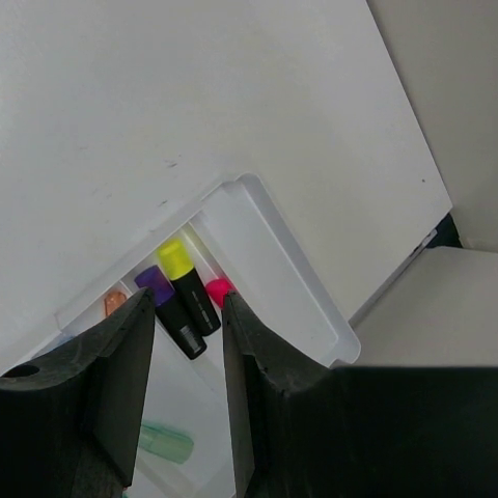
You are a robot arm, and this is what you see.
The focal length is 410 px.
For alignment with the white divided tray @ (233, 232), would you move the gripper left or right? right
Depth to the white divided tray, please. about 16.6in
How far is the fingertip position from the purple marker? about 9.9in
